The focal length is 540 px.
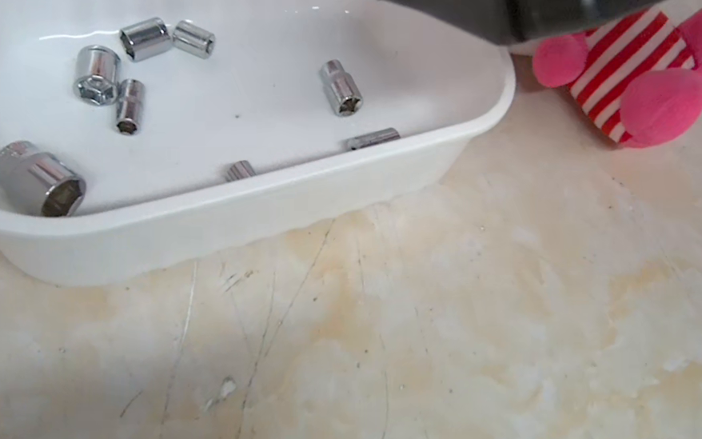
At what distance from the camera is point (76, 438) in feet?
0.659

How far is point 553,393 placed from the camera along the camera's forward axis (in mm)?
253

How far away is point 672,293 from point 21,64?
36.2 centimetres

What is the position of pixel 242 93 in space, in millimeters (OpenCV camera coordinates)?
(-59, -66, 295)

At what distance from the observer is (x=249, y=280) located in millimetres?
246

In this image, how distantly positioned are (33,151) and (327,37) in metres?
0.177

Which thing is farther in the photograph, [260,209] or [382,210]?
[382,210]

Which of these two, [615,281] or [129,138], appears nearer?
[129,138]

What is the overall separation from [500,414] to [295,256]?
11.4 cm

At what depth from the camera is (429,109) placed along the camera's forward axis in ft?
1.033

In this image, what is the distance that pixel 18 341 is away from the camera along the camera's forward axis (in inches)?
8.35

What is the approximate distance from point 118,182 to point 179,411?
102mm

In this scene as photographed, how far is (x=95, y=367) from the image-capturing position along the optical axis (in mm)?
214

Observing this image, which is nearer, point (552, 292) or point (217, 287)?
point (217, 287)

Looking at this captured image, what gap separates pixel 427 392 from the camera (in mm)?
239

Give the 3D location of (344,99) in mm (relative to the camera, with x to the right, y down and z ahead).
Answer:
(-3, -63, 296)

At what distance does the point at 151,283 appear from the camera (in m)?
0.235
